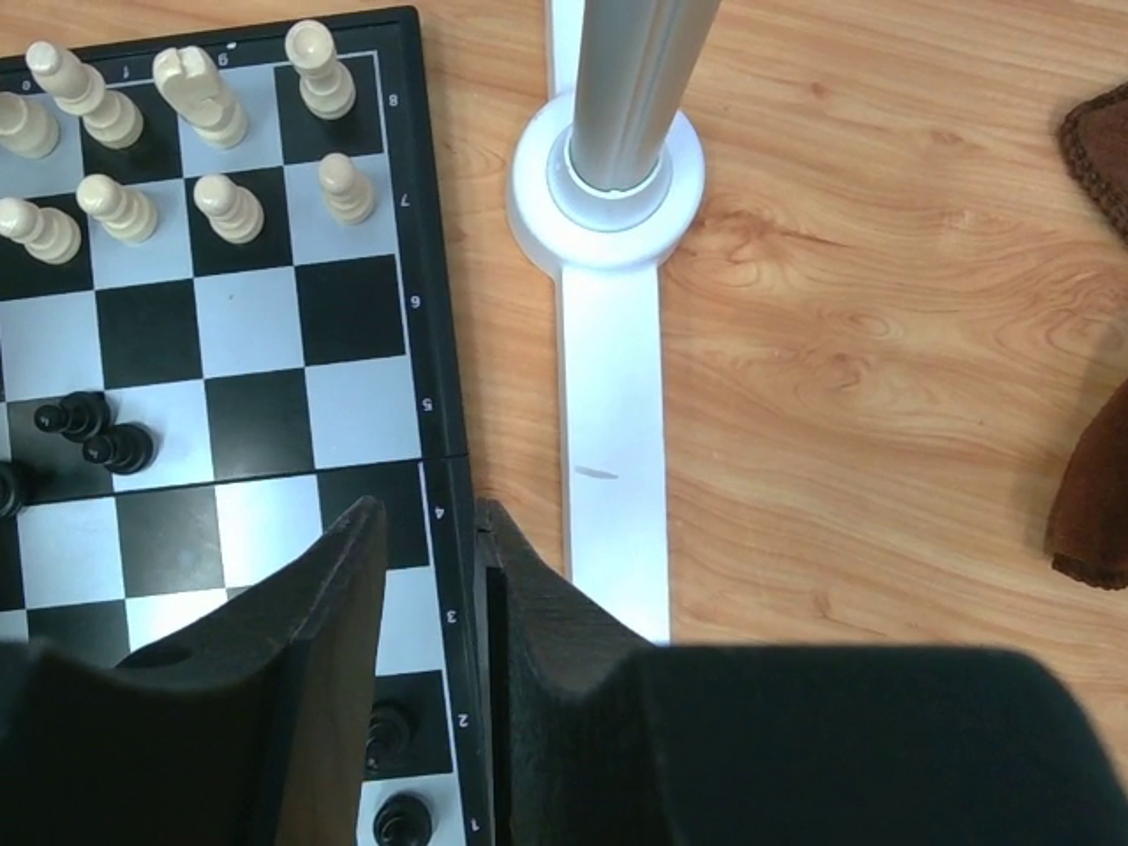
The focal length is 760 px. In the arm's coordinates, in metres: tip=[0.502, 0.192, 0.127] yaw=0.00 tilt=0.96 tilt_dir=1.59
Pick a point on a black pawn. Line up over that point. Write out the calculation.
Black pawn: at (120, 448)
Going straight down, the gripper lands at: (445, 506)
Gap right in the picture ~ -0.094 m
Gap up in the picture ~ 0.017 m
Picture right, in the arm's axes = (cos(yaw), sin(yaw)) = (cos(0.00), sin(0.00)) = (1.000, 0.000)
Picture up, in the arm's axes = (-sin(yaw), cos(yaw)) = (0.000, 1.000)
Move = gap right * picture right + gap up * picture up = -0.094 * (1.000, 0.000) + 0.017 * (0.000, 1.000) = (-0.094, 0.017) m
Target = tip + move = (0.502, 0.192) + (-0.094, 0.017) = (0.408, 0.209) m
Length of the move = sqrt((-0.094)**2 + 0.017**2) = 0.096 m
Already lined up (within 0.02 m)? 0.096 >= 0.02, so no
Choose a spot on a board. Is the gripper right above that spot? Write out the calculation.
Board: at (265, 348)
Going straight down, the gripper lands at: (445, 506)
Gap right in the picture ~ -0.056 m
Gap up in the picture ~ 0.048 m
Picture right, in the arm's axes = (cos(yaw), sin(yaw)) = (cos(0.00), sin(0.00)) = (1.000, 0.000)
Picture up, in the arm's axes = (-sin(yaw), cos(yaw)) = (0.000, 1.000)
Move = gap right * picture right + gap up * picture up = -0.056 * (1.000, 0.000) + 0.048 * (0.000, 1.000) = (-0.056, 0.048) m
Target = tip + move = (0.502, 0.192) + (-0.056, 0.048) = (0.446, 0.240) m
Length of the move = sqrt((-0.056)**2 + 0.048**2) = 0.074 m
Lined up (within 0.02 m)? 0.074 >= 0.02, so no
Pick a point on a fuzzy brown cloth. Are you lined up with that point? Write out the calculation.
Fuzzy brown cloth: at (1127, 536)
Going straight down, the gripper lands at: (445, 506)
Gap right in the picture ~ 0.199 m
Gap up in the picture ~ -0.008 m
Picture right, in the arm's axes = (cos(yaw), sin(yaw)) = (cos(0.00), sin(0.00)) = (1.000, 0.000)
Picture up, in the arm's axes = (-sin(yaw), cos(yaw)) = (0.000, 1.000)
Move = gap right * picture right + gap up * picture up = 0.199 * (1.000, 0.000) + (-0.008) * (0.000, 1.000) = (0.199, -0.008) m
Target = tip + move = (0.502, 0.192) + (0.199, -0.008) = (0.701, 0.184) m
Length of the move = sqrt(0.199**2 + (-0.008)**2) = 0.199 m
Lined up (within 0.02 m)? 0.199 >= 0.02, so no
